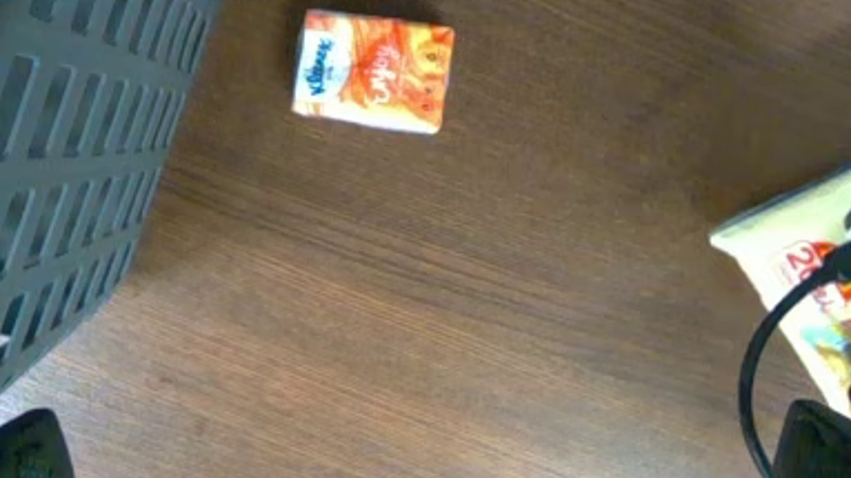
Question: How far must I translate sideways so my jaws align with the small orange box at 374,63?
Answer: Looks like 2.7cm to the left.

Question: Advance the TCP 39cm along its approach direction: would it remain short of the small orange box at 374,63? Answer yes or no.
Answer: no

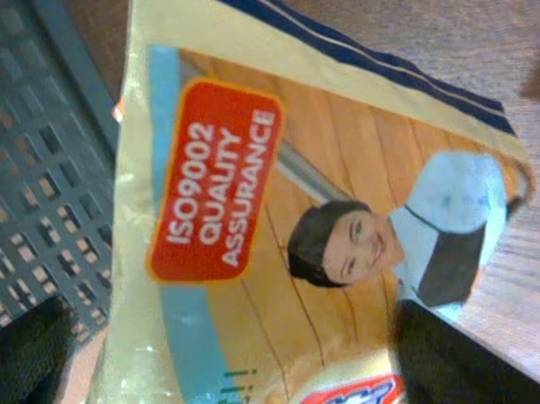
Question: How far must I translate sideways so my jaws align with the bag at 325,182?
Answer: Looks like 1.8cm to the right.

